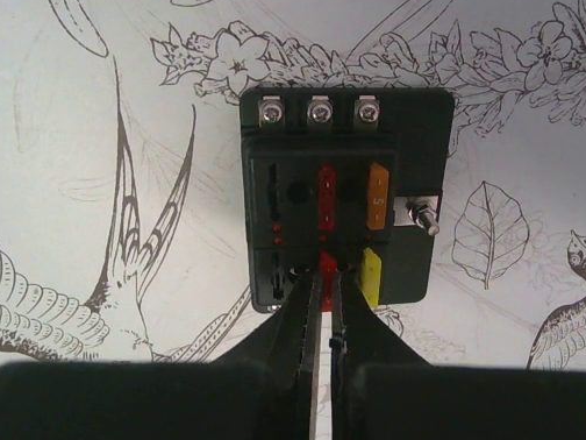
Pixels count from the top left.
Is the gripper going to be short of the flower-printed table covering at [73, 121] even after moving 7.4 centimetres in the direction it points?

Nope.

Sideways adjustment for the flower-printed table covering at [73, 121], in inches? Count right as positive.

-2.9

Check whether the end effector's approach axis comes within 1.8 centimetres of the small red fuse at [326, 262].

Yep.

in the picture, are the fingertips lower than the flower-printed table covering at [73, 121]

Yep.

